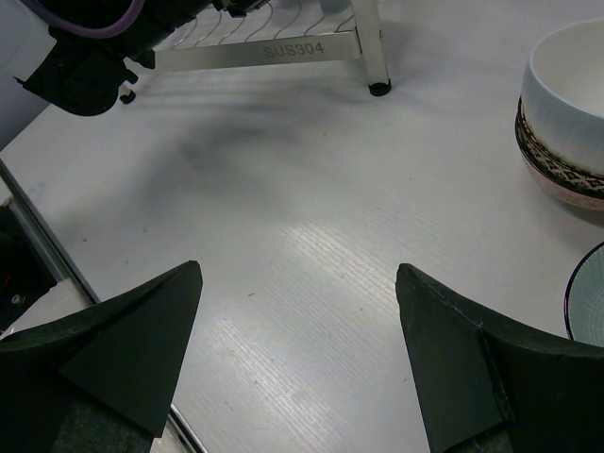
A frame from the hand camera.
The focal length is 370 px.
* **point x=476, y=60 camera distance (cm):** 36.9
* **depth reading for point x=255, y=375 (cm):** 29.7
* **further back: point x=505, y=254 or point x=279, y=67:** point x=279, y=67
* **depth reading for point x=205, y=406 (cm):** 29.9
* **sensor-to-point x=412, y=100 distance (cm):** 37.2
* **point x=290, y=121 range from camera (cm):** 41.5
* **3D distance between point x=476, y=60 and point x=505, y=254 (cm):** 20.9
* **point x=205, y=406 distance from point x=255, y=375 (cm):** 4.9
